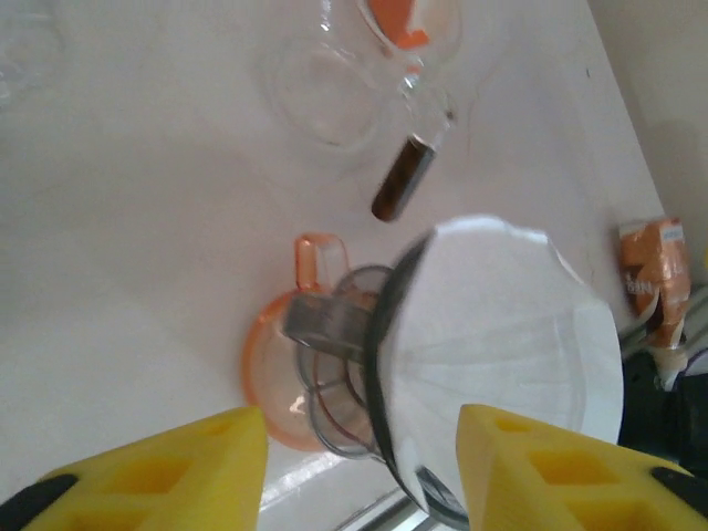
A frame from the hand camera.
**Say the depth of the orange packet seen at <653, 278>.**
Its depth is about 44.0 cm.

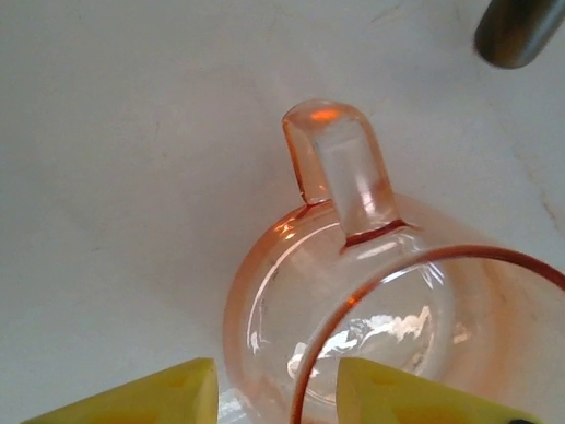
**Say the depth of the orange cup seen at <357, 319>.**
Its depth is about 17.3 cm.

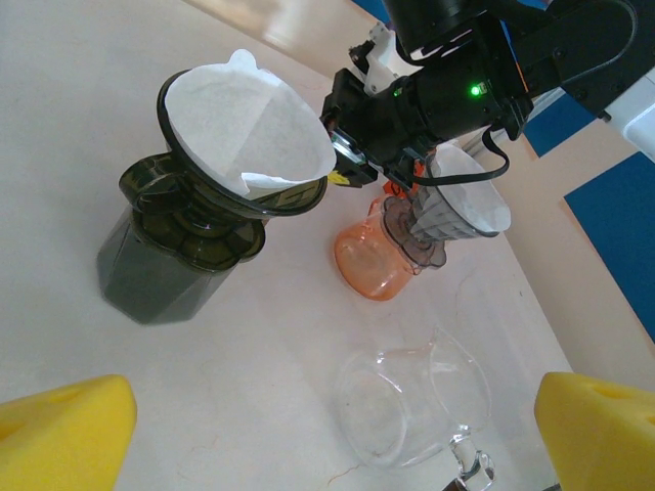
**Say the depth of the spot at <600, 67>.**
Its depth is about 21.6 cm.

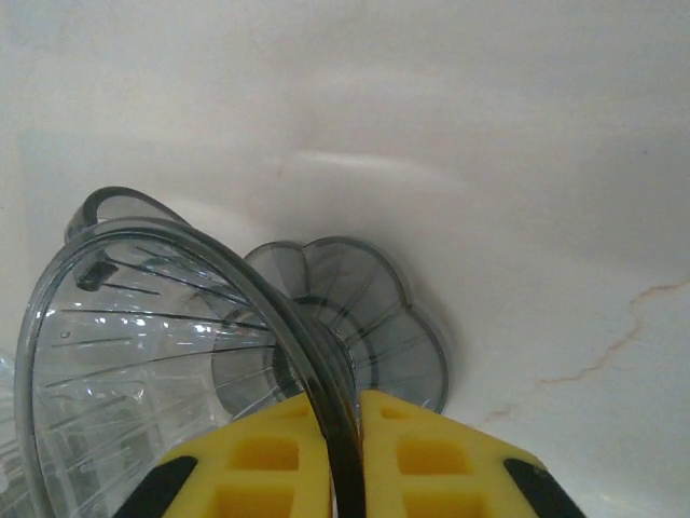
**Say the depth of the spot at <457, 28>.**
Its depth is about 12.2 cm.

